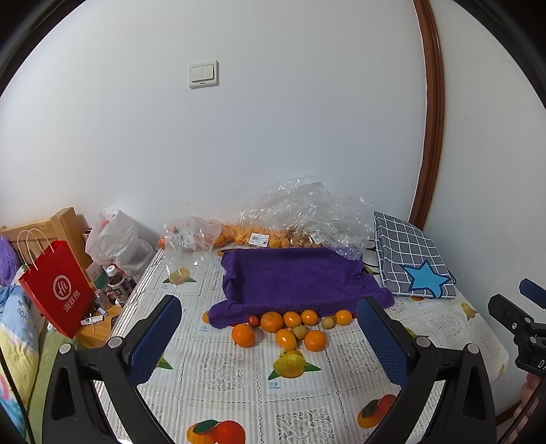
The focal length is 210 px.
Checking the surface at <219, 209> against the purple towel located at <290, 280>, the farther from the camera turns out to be the surface at <219, 209>.
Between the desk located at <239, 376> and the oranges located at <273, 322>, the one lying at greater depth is the oranges.
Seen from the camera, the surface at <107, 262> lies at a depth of 548 millimeters.
